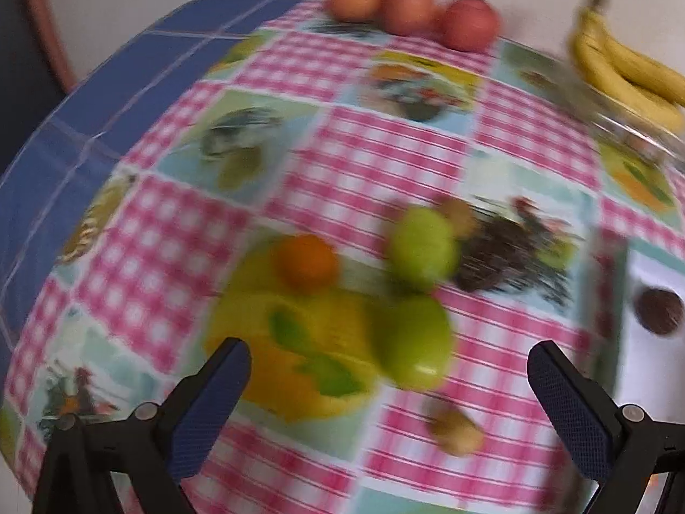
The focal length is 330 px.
<question>Can you tell whether the green fruit at x=424, y=251 is broader than 0.06 m? Yes or no?</question>
<answer>No</answer>
<question>What does the small orange at x=306, y=261 measure across in meters?</question>
<answer>0.034 m</answer>
<question>what is distance of the small orange at x=306, y=261 to the camera
(in meters)</question>
<answer>0.167 m</answer>
<question>So how far is the green fruit at x=424, y=251 from the small orange at x=306, y=261 in meters?</question>
<answer>0.060 m</answer>
<question>Tell me the distance from the camera to the green fruit at x=424, y=251. (in meters)</question>
<answer>0.170 m</answer>
